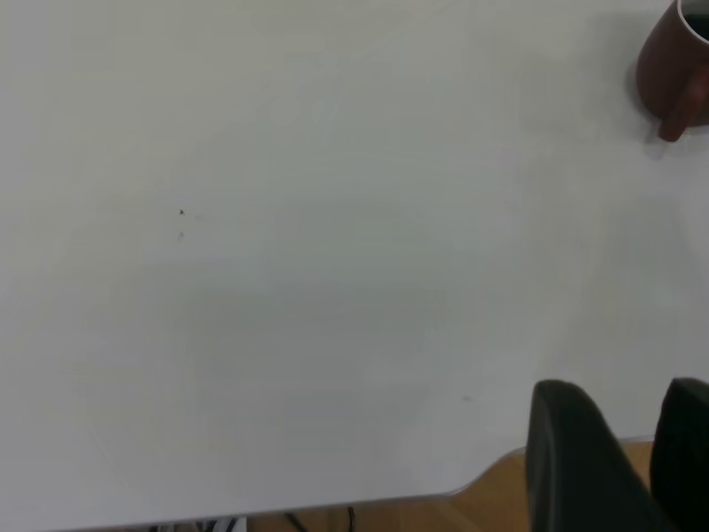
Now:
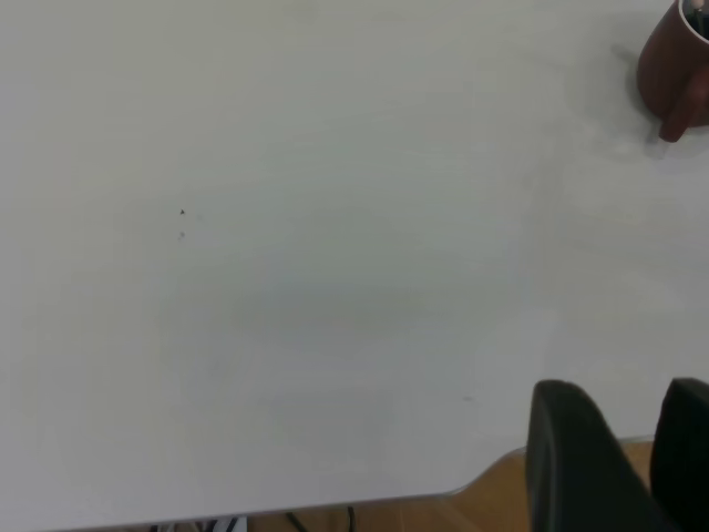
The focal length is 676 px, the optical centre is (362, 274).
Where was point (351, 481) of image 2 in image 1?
[351, 482]
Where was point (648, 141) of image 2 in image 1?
[648, 141]
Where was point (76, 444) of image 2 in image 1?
[78, 446]
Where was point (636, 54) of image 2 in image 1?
[635, 55]
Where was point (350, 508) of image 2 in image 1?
[350, 508]
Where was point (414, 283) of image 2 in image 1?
[414, 283]
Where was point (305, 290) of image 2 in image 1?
[305, 291]
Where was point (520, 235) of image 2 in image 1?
[519, 236]
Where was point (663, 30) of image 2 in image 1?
[661, 30]
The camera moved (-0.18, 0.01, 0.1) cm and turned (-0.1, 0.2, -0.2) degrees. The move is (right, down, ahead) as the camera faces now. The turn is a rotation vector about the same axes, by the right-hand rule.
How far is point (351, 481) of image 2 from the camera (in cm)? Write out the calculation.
Same point in image 1: (351, 482)
Lens distortion: small
Without the rotation = (351, 482) rotated by (0.1, -0.2, 0.2) degrees = (348, 481)
Parallax in x = 348 - 351 = -3 px, too small to triangulate
Estimated depth ~ 45.1 cm
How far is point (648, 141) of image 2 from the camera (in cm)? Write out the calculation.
Same point in image 1: (648, 141)
Lens distortion: small
Without the rotation = (648, 141) rotated by (0.1, -0.2, 0.2) degrees = (646, 141)
Parallax in x = 646 - 648 = -2 px, too small to triangulate
Estimated depth ~ 57.1 cm
